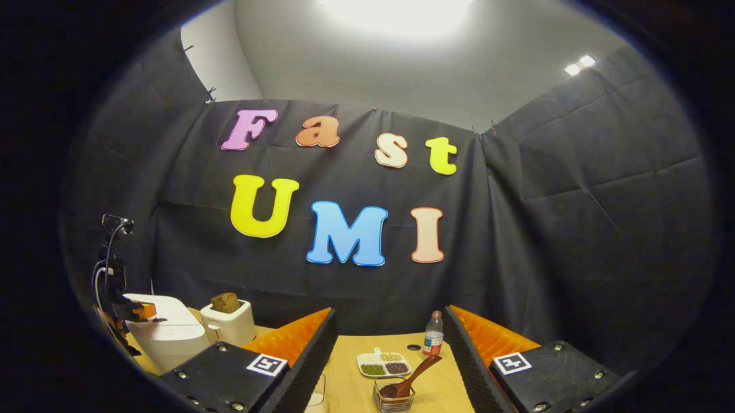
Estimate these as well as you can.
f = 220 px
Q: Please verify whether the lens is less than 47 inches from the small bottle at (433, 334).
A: yes
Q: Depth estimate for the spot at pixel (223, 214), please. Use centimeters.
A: approximately 84.5 centimeters
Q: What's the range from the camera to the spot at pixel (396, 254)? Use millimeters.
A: approximately 952 millimeters
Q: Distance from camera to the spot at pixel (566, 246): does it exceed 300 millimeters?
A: yes
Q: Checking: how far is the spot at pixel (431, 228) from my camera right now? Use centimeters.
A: approximately 101.7 centimeters
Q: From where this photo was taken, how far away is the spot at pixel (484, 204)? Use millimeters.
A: approximately 1043 millimeters
